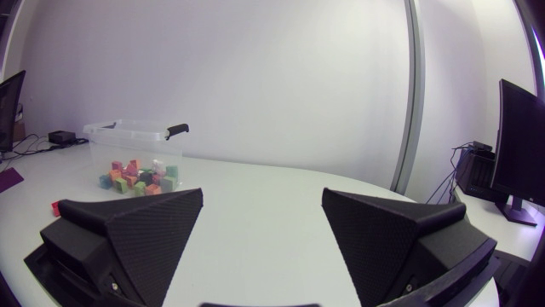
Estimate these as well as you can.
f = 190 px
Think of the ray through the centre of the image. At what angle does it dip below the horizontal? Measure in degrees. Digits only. 14
